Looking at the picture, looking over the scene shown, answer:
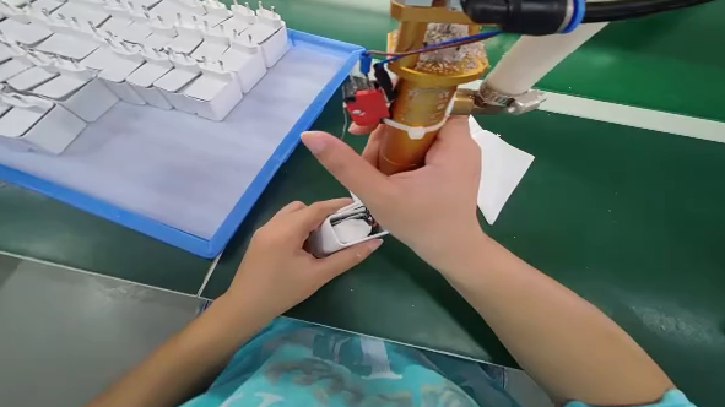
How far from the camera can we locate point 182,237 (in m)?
0.365

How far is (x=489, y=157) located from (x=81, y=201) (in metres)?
0.423

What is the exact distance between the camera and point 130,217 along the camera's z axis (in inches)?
14.57

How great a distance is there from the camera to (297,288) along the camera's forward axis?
31.9 centimetres

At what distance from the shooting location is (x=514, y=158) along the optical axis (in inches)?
17.40

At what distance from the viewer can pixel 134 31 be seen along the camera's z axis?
39.1cm

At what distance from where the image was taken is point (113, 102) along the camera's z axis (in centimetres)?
42.5

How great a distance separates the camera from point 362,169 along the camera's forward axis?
192 mm

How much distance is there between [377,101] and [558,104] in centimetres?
38.0

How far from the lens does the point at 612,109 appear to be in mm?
447

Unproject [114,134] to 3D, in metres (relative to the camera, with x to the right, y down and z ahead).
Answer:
(-0.277, -0.100, 0.418)

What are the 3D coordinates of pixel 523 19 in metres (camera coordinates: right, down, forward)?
(0.036, -0.052, 0.073)

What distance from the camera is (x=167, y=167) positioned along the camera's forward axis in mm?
419

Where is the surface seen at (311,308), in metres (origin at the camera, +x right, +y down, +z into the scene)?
(-0.045, 0.118, 0.391)
